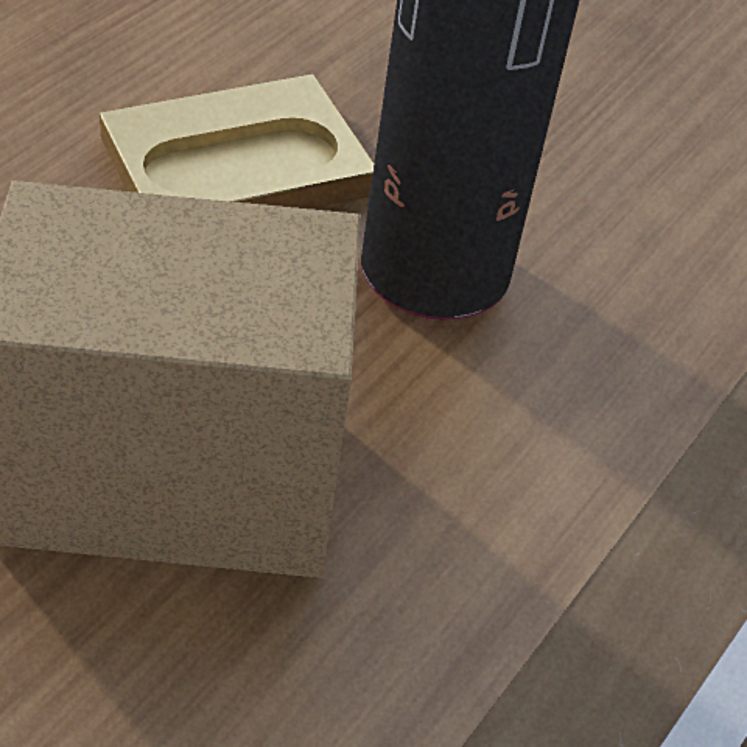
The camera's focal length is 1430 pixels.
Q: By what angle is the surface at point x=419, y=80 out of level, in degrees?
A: 90 degrees
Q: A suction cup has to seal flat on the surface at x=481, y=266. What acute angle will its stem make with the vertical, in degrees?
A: 90 degrees
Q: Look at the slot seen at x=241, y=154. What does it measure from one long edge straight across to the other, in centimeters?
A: 3.2 cm
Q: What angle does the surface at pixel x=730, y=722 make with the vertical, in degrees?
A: 90 degrees
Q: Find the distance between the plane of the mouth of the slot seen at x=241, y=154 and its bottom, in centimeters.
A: 0.6 cm
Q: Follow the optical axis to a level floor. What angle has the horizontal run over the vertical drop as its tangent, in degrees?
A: 44 degrees
